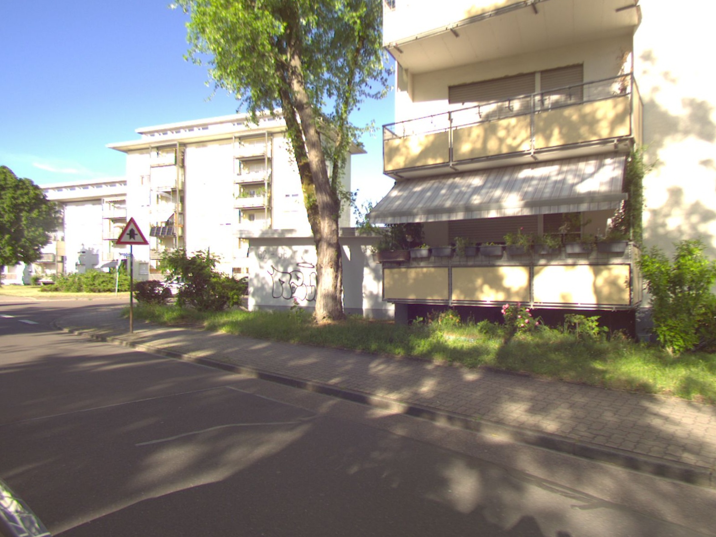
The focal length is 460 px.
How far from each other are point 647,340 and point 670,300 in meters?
0.86

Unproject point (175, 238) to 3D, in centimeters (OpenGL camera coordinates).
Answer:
(-2248, 352, -5641)

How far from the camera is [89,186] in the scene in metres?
66.2

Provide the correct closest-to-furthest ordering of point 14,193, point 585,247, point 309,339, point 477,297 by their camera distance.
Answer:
1. point 585,247
2. point 477,297
3. point 309,339
4. point 14,193

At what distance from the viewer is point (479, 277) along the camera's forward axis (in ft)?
28.8

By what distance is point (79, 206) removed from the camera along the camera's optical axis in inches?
2575

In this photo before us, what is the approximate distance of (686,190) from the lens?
8.50 meters

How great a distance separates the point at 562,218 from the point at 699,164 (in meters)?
2.54

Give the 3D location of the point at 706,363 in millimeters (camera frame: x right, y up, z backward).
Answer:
(4802, -1275, -6195)

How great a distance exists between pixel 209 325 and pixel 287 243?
3485 millimetres

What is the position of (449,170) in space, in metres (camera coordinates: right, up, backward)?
(1.98, 2.05, -9.83)

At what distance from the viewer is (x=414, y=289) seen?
958 centimetres

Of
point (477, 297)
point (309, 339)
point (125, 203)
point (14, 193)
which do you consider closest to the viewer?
point (477, 297)

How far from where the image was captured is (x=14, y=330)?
44.7 ft

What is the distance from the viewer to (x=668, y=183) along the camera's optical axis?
8644 millimetres

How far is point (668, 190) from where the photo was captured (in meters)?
8.65

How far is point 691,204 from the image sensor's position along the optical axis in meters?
8.48

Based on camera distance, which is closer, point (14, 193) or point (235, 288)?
point (235, 288)

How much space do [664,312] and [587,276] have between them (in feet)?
4.12

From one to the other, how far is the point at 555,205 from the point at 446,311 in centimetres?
289

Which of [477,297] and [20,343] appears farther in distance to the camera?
[20,343]

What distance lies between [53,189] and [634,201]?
79609 millimetres
